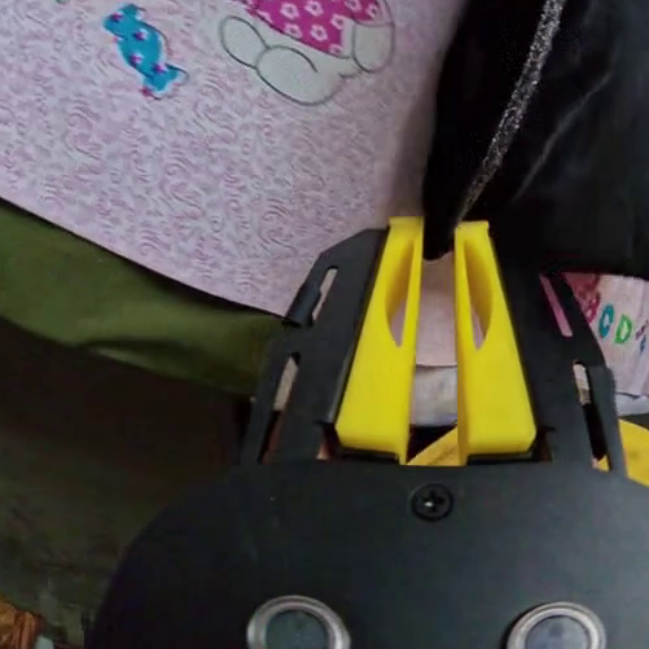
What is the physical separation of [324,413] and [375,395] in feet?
0.036

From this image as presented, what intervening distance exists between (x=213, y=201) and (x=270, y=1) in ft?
0.293

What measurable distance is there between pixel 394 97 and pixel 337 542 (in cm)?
17.5

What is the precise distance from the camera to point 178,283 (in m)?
0.162

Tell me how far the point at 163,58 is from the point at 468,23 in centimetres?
15.0

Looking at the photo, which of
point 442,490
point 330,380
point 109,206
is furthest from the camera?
point 109,206

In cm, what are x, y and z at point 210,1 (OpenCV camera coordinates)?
(-5.7, -12.3, 10.9)

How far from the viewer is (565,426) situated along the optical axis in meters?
0.060

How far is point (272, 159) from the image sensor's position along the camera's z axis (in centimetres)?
14.8

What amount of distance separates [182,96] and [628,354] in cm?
55.4

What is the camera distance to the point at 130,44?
109 millimetres

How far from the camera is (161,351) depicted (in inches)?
6.82

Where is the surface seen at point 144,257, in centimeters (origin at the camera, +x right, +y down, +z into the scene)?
(-7.9, -2.4, 15.0)

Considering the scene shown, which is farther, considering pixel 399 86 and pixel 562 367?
pixel 399 86

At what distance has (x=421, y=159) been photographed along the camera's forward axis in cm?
17.0

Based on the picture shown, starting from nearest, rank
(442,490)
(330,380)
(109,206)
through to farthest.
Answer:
(442,490), (330,380), (109,206)

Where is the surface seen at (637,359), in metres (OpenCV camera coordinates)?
(0.451, 0.083, 0.413)

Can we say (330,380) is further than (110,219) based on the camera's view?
No

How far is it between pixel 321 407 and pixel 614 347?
431 mm

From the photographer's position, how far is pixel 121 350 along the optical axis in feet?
0.551

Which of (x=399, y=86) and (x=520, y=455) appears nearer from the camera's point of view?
(x=520, y=455)

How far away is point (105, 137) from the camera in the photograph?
0.123m

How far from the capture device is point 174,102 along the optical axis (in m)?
0.125
